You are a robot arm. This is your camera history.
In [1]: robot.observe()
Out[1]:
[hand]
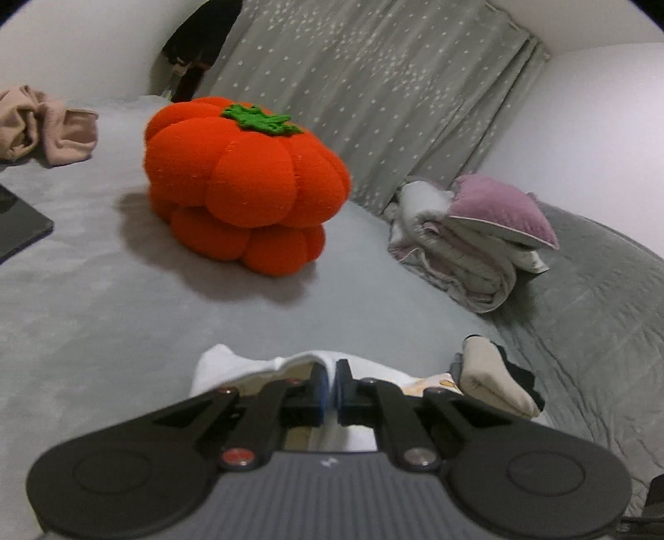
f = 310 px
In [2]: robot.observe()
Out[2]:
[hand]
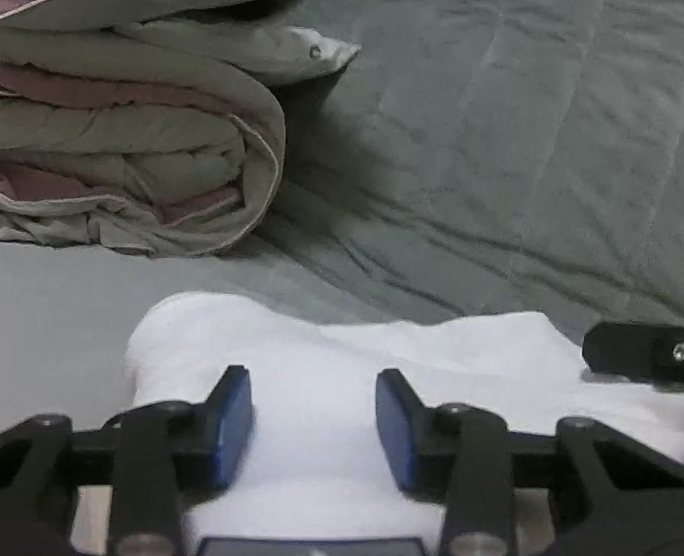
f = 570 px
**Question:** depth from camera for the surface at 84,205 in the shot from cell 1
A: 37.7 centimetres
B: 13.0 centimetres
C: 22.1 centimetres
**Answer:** A: 37.7 centimetres

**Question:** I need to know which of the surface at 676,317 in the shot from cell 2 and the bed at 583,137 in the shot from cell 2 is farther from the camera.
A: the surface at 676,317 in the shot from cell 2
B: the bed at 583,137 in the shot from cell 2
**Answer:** B: the bed at 583,137 in the shot from cell 2

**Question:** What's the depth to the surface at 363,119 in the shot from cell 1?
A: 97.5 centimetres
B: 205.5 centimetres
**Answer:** B: 205.5 centimetres

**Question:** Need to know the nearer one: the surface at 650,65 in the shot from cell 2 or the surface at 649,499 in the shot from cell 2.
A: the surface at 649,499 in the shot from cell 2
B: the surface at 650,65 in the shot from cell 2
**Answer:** A: the surface at 649,499 in the shot from cell 2

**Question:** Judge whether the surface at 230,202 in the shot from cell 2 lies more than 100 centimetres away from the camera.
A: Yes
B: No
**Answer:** B: No

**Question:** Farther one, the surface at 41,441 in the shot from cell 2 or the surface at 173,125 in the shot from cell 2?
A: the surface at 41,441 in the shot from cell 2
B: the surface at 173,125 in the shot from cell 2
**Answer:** B: the surface at 173,125 in the shot from cell 2

